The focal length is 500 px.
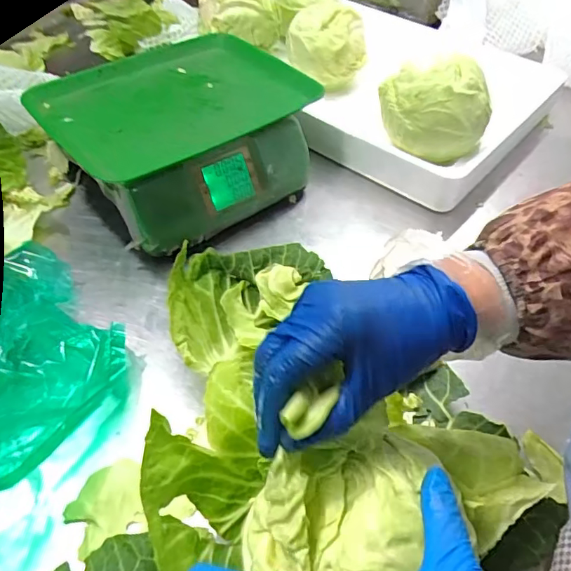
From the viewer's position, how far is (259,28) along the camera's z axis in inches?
28.14

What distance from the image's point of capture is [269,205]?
602 millimetres

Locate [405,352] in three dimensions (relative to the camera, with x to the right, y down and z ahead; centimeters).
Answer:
(6.3, 3.5, 26.6)

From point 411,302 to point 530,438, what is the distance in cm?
24.9

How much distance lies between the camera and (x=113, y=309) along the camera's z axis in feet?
1.650

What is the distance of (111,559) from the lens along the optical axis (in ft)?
1.132

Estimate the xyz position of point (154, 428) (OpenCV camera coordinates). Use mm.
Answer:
(-82, 90, 317)

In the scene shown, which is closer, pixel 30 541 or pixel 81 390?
pixel 30 541

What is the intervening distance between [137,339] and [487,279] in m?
0.331

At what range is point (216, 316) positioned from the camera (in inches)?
18.97

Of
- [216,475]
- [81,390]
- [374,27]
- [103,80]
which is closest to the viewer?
[216,475]

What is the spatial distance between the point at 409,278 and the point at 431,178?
0.355 meters

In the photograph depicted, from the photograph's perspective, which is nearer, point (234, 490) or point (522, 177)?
point (234, 490)

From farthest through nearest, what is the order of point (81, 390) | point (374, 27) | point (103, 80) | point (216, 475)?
point (374, 27) → point (103, 80) → point (81, 390) → point (216, 475)

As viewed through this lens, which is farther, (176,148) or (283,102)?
(283,102)

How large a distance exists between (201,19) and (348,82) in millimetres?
231

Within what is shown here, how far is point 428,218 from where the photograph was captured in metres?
0.632

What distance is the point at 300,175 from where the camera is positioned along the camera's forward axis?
2.024 ft

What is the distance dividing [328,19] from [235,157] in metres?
0.268

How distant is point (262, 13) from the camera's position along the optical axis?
698 millimetres

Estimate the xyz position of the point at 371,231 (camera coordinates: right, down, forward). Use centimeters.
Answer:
(10.5, -6.7, 61.8)

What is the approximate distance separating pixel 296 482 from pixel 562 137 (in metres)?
0.972

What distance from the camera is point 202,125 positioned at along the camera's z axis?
550mm
